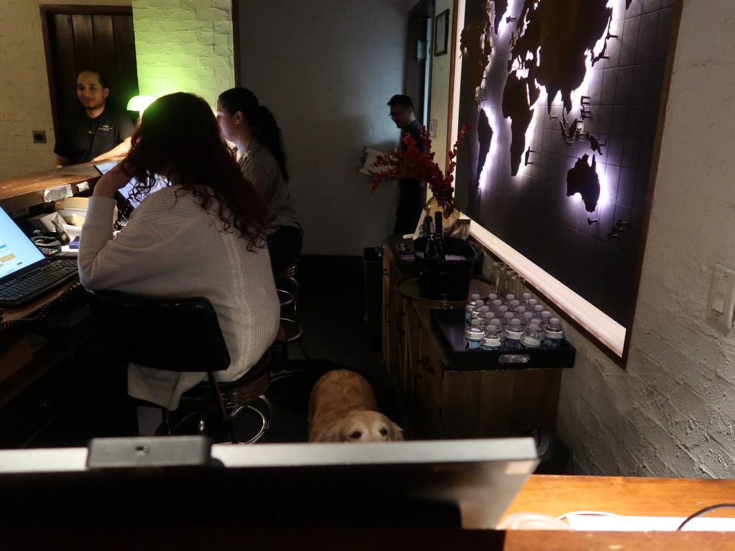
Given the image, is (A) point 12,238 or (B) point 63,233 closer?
(A) point 12,238

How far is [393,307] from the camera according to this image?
9.70ft

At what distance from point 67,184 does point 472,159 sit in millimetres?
2100

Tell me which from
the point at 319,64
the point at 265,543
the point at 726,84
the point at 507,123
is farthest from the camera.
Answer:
the point at 319,64

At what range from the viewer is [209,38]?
3.97 m

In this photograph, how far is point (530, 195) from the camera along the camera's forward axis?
2.30m

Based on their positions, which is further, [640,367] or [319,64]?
[319,64]

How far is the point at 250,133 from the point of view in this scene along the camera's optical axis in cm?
309

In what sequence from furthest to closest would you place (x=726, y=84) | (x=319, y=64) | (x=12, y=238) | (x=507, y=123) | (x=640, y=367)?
(x=319, y=64), (x=507, y=123), (x=12, y=238), (x=640, y=367), (x=726, y=84)

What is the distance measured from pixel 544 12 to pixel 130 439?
206 centimetres

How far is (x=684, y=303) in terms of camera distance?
125cm

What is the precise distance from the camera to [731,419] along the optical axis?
111 cm

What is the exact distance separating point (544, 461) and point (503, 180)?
1377 mm

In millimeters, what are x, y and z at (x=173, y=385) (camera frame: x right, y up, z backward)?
(-639, -363, -1840)

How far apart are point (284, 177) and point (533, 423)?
6.46 ft

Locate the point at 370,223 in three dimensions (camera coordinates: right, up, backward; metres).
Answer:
(0.04, 0.52, -5.52)

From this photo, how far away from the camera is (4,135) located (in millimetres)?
5438

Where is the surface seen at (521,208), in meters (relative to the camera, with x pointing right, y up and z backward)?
(0.68, 0.30, -2.42)

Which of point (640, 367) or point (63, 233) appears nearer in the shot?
point (640, 367)

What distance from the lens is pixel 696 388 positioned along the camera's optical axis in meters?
1.22

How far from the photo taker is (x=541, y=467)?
1817mm

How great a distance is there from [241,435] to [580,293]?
5.62 feet

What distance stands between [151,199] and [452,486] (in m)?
1.47
